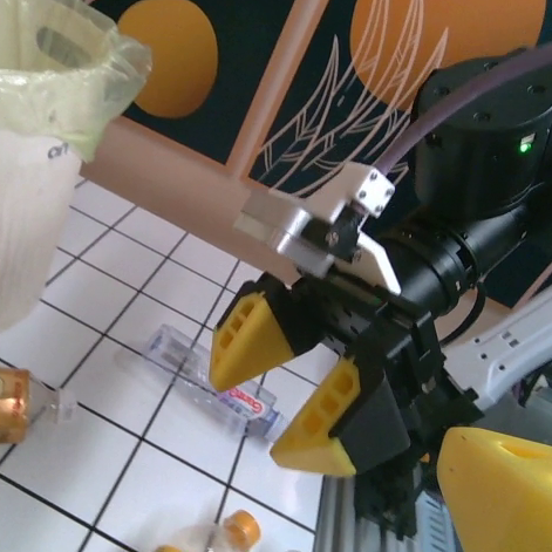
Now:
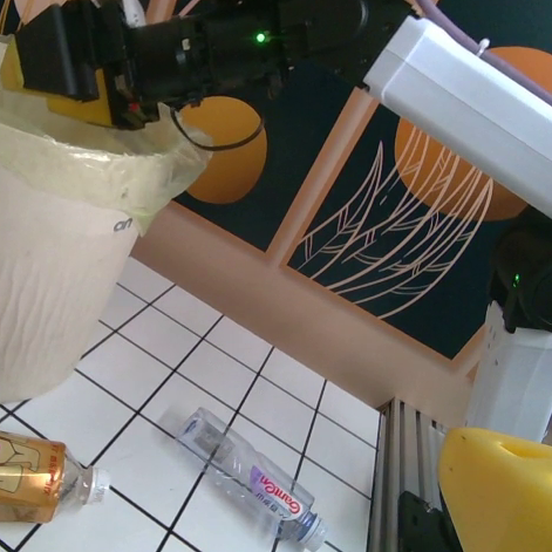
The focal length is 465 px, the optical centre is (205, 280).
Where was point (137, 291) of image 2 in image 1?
[97, 215]
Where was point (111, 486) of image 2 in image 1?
[81, 404]
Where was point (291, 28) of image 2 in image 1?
moved
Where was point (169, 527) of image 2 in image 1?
[140, 436]
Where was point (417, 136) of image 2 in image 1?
[373, 27]
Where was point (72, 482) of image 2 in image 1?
[41, 404]
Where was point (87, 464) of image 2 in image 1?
[57, 386]
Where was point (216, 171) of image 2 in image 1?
[163, 82]
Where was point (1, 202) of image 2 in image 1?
out of view
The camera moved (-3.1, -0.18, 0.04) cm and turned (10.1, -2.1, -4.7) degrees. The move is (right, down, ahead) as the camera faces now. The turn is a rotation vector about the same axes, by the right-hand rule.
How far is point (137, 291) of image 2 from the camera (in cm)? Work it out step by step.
In image 1: (97, 215)
Lens distortion: small
With the camera's turn undone = (97, 215) rotated by (-10.1, 2.1, 4.7) degrees = (118, 290)
Shift in x = 118 − 137 = -19 px
Pixels from centre = 118 − 205 = -87 px
Depth = (focal length × move right − pixels from centre × move ahead) / shift = (465 × (-3.1) − (-87) × 0.04) / (-19) = (-1441.5 − (-3.48)) / (-19) = -1438.02 / (-19) = 75.7 cm
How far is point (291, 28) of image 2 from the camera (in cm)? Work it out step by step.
In image 1: it moved, so can't triangulate
Depth by eye ≈ 31.4 cm
